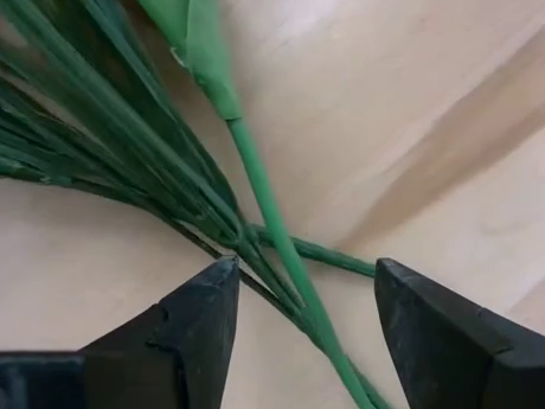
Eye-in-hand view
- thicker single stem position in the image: (277,236)
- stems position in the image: (133,135)
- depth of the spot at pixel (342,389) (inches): 5.7
